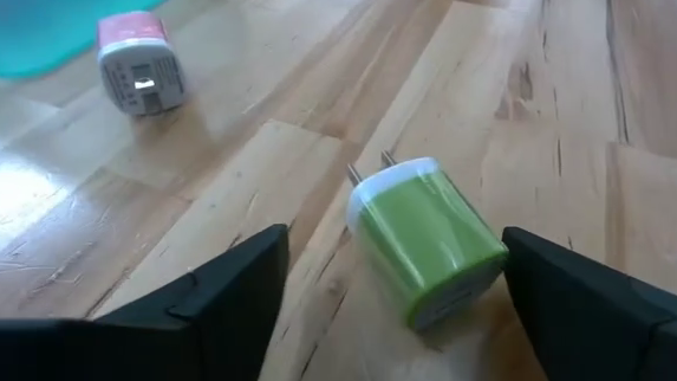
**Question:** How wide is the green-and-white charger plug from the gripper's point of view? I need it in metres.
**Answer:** 0.029m

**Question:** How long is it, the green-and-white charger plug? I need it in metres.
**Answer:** 0.043m

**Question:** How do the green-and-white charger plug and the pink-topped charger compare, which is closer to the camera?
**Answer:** the green-and-white charger plug

